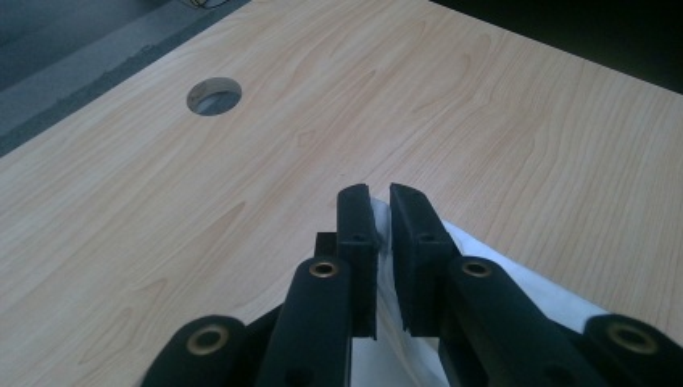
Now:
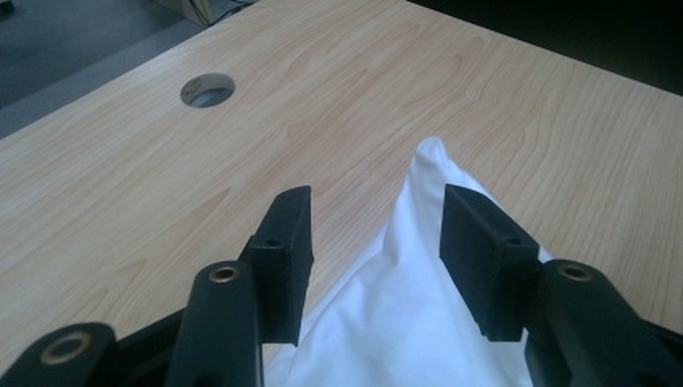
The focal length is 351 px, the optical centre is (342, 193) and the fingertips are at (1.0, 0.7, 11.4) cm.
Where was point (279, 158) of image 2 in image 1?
[291, 169]
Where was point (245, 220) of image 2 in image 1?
[262, 235]
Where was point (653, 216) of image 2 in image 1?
[659, 224]
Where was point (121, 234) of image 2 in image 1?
[140, 252]
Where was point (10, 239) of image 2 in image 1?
[30, 259]
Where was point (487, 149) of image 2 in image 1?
[497, 156]
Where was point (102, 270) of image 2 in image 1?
[125, 289]
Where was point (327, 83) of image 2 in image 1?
[335, 86]
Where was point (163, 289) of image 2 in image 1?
[187, 308]
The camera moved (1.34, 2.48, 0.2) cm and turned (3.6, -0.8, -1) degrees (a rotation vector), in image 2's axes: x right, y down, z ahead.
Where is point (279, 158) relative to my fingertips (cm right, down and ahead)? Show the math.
Same point in image 1: (291, 169)
Lens distortion: small
With the camera's turn undone = (291, 169) rotated by (-3.6, 0.8, 1) degrees = (296, 190)
Parallax in y = 190 - 158 = 32 px
Pixels from centre = 190 - 193 = -3 px
Depth = (focal length * move down - pixels from centre * move ahead) / parallax = (351 * 2.48 - (-3) * 0.2) / 32 = (870.48 - (-0.6)) / 32 = 871.08 / 32 = 27.2 cm
Right of the camera = (x - centre x) * depth / focal length = (279 - 342) * 27.2 / 351 = -4.9 cm
Down from the camera = (y - centre y) * depth / focal length = (158 - 193) * 27.2 / 351 = -2.7 cm
From the fingertips = (right, down, depth) - fingertips = (-4.9, -2.7, 27.2) - (1.0, 0.7, 11.4) = (-5.9, -3.4, 15.8) cm
Is that point where the fingertips would close? no
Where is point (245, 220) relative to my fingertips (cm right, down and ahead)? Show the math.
Same point in image 1: (262, 235)
Lens distortion: small
With the camera's turn undone = (262, 235) rotated by (-3.6, 0.8, 1) degrees = (265, 256)
Parallax in y = 256 - 220 = 36 px
Pixels from centre = 256 - 193 = 63 px
Depth = (focal length * move down - pixels from centre * move ahead) / parallax = (351 * 2.48 - 63 * 0.2) / 36 = (870.48 - 12.6) / 36 = 857.88 / 36 = 23.8 cm
Right of the camera = (x - centre x) * depth / focal length = (245 - 342) * 23.8 / 351 = -6.6 cm
Down from the camera = (y - centre y) * depth / focal length = (220 - 193) * 23.8 / 351 = 1.8 cm
From the fingertips = (right, down, depth) - fingertips = (-6.6, 1.8, 23.8) - (1.0, 0.7, 11.4) = (-7.6, 1.1, 12.4) cm
Is that point where the fingertips would close? no
